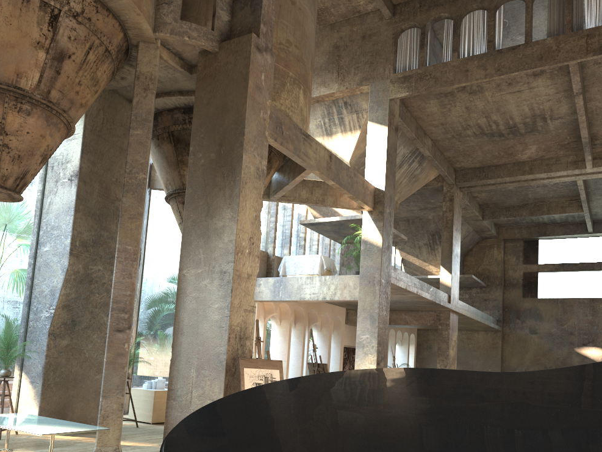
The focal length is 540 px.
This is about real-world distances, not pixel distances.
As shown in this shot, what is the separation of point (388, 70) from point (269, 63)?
285 inches

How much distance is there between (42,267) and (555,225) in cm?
2515

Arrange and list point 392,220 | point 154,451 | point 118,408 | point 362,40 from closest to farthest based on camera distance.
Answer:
point 118,408
point 154,451
point 392,220
point 362,40

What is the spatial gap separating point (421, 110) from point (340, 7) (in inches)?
149

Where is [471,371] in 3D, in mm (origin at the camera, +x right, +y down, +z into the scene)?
(492, 418, 1508)

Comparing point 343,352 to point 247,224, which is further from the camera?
point 343,352

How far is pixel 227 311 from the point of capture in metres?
7.64

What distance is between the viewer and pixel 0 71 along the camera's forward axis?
7394mm

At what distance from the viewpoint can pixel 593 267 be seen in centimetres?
2647

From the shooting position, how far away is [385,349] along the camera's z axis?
14.0 meters

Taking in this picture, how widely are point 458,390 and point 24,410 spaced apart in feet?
32.4

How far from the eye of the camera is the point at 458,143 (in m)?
19.0

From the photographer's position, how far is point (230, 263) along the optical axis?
782 cm

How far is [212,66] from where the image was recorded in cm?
899

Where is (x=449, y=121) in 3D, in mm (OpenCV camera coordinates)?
(4679, -3235, 17554)

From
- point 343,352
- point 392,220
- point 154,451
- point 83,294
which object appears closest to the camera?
point 154,451

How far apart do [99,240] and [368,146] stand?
7982 mm

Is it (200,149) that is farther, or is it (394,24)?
(394,24)

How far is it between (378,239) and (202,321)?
24.4 feet

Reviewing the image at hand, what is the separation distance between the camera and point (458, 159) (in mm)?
20416

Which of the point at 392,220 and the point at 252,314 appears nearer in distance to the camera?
the point at 252,314

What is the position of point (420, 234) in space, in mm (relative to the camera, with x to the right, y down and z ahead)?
(5923, 429, 26771)

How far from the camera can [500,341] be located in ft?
89.9
